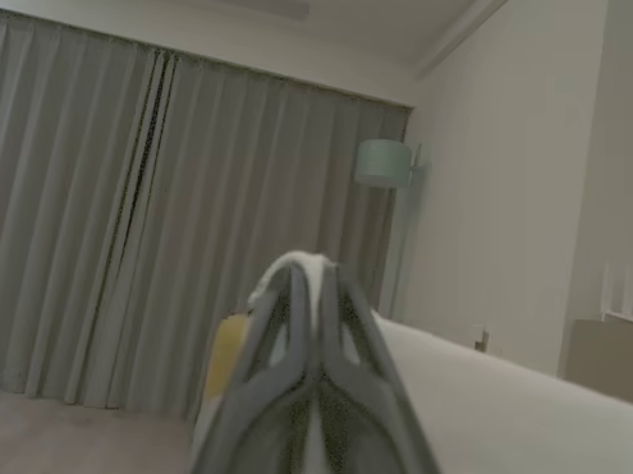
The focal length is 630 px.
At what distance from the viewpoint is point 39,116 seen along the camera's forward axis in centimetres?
339.8

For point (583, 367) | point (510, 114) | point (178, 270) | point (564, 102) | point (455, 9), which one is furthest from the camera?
point (178, 270)

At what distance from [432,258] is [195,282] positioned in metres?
1.343

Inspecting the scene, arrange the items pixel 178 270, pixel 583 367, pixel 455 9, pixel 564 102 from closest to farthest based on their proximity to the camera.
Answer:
1. pixel 583 367
2. pixel 564 102
3. pixel 455 9
4. pixel 178 270

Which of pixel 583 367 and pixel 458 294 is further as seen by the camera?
pixel 458 294

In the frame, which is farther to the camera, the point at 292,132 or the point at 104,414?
the point at 292,132

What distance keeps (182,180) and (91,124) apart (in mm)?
585

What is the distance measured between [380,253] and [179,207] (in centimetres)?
119.4

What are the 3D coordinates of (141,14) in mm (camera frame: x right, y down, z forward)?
(-991, -1261, 3500)

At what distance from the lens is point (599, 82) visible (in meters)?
1.887

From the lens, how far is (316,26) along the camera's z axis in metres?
3.549

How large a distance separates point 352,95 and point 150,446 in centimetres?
224.9

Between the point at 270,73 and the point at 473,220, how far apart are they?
1.646 meters

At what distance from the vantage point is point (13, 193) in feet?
10.960

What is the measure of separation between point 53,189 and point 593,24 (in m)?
2.745

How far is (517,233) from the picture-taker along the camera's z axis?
220.2 cm

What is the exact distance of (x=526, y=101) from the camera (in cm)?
232.9

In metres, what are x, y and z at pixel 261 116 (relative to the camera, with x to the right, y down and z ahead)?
(-0.323, -0.706, 3.647)

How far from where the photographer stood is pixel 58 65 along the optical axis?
344.0 cm

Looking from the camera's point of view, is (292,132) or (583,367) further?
(292,132)

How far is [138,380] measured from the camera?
3385 mm

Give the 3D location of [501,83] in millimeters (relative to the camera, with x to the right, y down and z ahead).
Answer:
(762, -635, 2577)

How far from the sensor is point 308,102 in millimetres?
3718
